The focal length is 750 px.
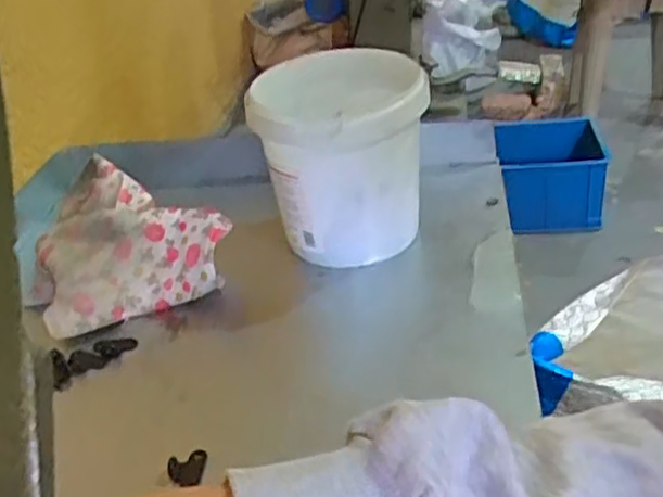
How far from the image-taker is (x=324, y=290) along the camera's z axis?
52.8 centimetres

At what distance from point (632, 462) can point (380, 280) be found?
264mm

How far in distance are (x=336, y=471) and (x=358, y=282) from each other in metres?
0.267

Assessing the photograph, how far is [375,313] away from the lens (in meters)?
0.495

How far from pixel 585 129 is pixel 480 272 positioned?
183.3 cm

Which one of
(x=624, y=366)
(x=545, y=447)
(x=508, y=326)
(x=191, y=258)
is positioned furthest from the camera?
(x=624, y=366)

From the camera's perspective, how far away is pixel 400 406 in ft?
0.902

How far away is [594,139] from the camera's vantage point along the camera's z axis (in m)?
2.244

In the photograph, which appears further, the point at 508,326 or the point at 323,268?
the point at 323,268

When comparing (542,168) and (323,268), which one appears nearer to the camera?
(323,268)

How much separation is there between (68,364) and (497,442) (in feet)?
1.029

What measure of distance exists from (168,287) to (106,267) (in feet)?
0.142

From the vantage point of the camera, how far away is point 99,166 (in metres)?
0.604

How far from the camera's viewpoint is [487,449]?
0.890ft

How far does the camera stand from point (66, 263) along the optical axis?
51.7cm

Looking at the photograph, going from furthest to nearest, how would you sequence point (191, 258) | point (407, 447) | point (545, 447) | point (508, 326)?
point (191, 258), point (508, 326), point (545, 447), point (407, 447)

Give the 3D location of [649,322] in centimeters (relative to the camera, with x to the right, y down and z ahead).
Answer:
(38.9, 9.1, 91.2)

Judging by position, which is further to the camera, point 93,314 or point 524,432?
point 93,314

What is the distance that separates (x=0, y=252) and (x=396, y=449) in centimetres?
17.3

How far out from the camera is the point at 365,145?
1.579 ft

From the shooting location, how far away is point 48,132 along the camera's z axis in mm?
1750

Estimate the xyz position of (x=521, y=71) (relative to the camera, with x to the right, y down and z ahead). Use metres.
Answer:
(0.708, -0.661, 2.799)

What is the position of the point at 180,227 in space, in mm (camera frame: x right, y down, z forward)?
(-106, -15, 529)
